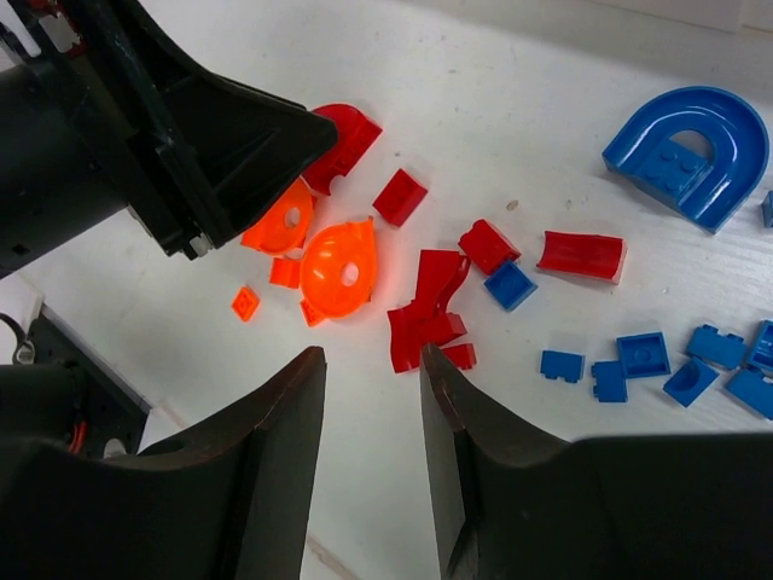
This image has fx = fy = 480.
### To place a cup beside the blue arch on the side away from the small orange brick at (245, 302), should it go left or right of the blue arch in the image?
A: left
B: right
B

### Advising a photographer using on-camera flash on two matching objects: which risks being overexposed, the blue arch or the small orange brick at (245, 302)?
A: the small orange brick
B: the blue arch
B

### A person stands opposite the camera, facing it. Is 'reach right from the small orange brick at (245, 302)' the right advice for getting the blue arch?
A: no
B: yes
A

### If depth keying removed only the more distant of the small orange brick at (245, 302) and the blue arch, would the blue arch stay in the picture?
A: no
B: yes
B

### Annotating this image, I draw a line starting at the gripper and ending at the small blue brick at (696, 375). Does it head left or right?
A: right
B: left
A

